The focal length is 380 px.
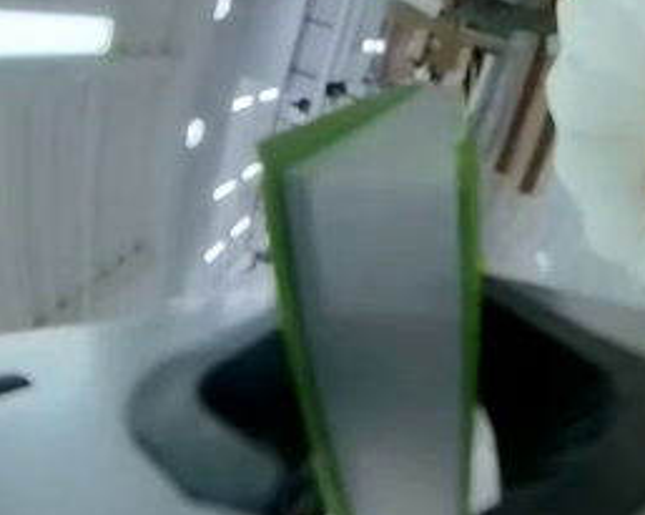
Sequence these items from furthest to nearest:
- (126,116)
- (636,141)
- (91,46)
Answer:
(126,116)
(91,46)
(636,141)

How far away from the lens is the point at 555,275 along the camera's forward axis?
1.50m

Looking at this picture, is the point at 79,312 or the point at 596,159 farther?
the point at 79,312

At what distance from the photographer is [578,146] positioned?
0.79 m

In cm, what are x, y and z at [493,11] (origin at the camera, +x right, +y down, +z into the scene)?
(88.9, -125.1, 155.0)

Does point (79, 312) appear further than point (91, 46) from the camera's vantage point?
Yes

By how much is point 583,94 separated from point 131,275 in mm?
3477

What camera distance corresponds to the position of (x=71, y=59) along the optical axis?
1.69 metres

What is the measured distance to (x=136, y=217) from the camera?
3.30 meters

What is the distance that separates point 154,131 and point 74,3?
4.328 feet

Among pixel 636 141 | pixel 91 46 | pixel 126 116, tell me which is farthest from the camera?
pixel 126 116

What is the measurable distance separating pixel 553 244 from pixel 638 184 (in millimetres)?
974

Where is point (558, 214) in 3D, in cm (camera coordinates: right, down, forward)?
(108.4, -13.0, 157.5)

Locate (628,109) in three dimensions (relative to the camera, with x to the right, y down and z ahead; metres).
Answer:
(0.715, -0.291, 0.658)

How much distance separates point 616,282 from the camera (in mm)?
1073

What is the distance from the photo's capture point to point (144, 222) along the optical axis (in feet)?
11.16

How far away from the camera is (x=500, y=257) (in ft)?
7.30

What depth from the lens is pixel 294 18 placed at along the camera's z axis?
5.52m

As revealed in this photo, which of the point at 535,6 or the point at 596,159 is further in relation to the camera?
the point at 535,6

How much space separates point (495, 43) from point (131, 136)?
2888 millimetres

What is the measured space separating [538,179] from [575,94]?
4.162ft

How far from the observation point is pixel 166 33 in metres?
2.47

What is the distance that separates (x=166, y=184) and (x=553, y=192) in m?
2.89
